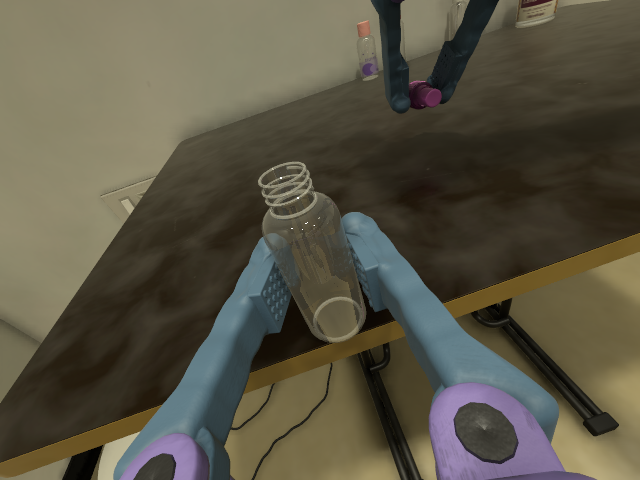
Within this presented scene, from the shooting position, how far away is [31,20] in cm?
45.9

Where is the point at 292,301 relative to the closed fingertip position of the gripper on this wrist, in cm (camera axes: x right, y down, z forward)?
(-1.5, 3.2, 2.8)

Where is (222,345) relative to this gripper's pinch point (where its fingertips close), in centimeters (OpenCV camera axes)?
(-2.9, 2.8, -5.0)

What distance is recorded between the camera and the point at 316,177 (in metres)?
0.283

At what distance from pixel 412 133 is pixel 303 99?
370 millimetres

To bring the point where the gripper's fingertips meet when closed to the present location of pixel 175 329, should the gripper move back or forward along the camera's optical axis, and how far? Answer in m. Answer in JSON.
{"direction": "forward", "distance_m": 0.036}

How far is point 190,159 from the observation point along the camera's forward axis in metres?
0.467

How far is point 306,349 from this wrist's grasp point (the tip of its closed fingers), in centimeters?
5.0

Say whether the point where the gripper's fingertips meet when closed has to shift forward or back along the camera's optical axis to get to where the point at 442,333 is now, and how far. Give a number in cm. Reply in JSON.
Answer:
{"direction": "back", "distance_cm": 6.8}

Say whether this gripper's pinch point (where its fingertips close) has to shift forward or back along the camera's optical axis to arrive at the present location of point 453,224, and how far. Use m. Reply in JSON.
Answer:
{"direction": "forward", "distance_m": 0.041}

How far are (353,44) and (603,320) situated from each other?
3.312ft

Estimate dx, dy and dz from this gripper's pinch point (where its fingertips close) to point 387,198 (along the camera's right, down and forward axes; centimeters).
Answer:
(5.5, -3.8, 8.4)

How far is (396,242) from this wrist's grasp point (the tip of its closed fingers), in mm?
66

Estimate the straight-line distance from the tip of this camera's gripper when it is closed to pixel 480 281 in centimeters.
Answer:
8.4

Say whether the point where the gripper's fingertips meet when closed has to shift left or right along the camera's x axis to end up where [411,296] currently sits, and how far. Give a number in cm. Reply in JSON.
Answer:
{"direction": "right", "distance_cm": 2.8}

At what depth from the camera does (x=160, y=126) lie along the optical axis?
585mm

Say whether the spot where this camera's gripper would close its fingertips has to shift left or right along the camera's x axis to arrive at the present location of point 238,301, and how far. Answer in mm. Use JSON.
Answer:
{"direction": "left", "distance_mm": 29}

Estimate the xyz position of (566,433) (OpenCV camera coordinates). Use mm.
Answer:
(570, 447, 637)

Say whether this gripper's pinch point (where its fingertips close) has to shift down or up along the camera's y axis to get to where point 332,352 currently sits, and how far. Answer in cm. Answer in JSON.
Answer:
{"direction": "down", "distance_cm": 5.3}

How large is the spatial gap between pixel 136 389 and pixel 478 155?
288 millimetres
